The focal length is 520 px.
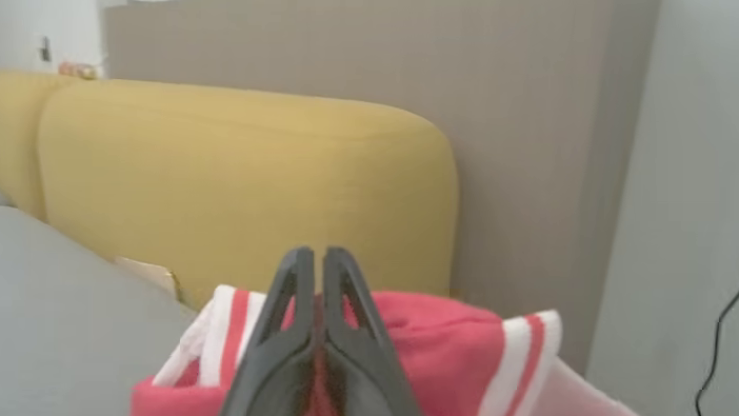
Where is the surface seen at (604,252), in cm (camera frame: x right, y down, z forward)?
(42.6, 8.1, 98.1)

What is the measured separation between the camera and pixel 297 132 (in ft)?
2.39

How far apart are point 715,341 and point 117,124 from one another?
119.9 centimetres

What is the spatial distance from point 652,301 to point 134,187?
102.3 cm

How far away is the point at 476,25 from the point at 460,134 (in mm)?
172

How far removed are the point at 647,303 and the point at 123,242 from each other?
3.481ft

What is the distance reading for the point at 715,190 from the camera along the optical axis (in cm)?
90.9

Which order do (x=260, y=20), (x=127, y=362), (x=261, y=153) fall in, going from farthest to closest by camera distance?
(x=260, y=20)
(x=261, y=153)
(x=127, y=362)

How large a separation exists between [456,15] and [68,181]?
997 millimetres

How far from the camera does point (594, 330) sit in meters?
1.06

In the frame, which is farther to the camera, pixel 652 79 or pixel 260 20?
pixel 260 20

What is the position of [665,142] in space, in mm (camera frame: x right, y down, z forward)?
(511, -113, 942)

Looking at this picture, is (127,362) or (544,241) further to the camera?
(544,241)

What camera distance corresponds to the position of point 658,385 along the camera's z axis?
1.03m

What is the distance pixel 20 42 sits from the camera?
212.2 cm

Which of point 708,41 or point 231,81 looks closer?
point 708,41

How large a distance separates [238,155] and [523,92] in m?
0.45

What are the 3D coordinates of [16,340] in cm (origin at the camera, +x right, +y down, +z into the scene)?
(-48.6, 18.3, 65.2)

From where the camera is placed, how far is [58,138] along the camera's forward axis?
48.35 inches

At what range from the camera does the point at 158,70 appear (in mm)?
1452

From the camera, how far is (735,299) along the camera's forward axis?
90.4cm

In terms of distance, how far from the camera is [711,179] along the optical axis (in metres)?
0.91

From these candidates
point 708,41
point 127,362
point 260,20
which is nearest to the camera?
point 127,362
